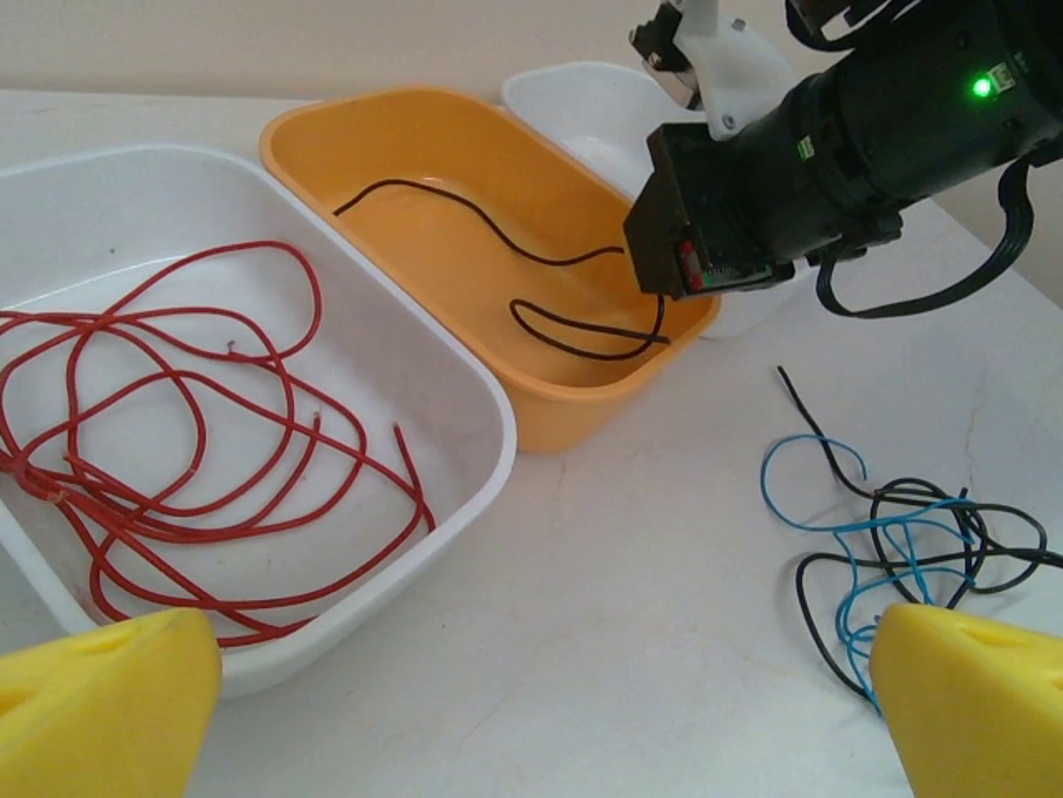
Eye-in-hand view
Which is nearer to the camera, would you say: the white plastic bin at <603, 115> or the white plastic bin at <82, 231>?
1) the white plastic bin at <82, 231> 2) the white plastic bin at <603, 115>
1

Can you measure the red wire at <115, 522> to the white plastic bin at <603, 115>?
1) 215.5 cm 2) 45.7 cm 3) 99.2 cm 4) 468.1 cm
2

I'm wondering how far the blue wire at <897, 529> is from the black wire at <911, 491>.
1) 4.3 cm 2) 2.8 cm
2

